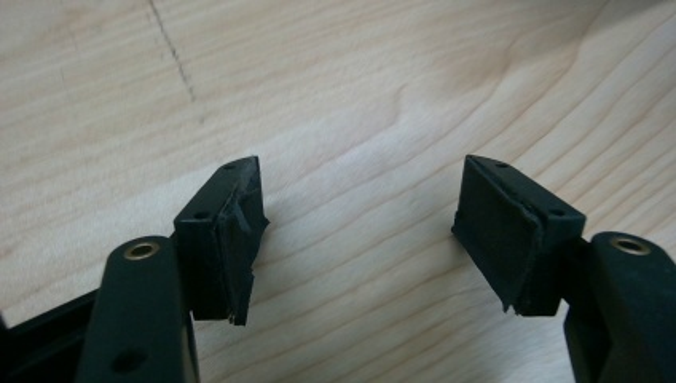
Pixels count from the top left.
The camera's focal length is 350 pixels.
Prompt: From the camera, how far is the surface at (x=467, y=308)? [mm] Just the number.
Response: 102

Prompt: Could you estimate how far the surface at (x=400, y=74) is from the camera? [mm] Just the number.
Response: 140

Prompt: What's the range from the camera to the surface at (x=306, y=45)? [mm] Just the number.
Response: 145

